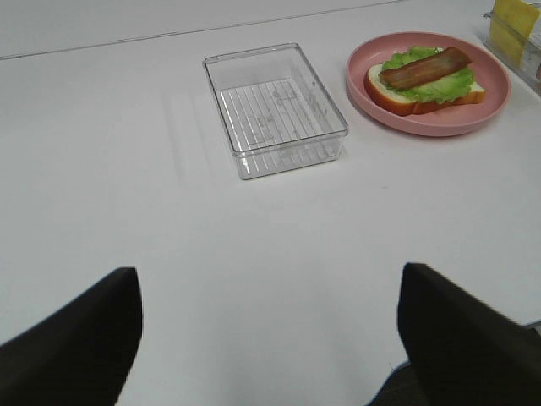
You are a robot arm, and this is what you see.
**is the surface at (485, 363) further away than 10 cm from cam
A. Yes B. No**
B

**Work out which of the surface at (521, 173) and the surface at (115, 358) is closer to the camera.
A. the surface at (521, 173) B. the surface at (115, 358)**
B

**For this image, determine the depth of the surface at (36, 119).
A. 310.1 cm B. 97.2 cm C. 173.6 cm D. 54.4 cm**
D

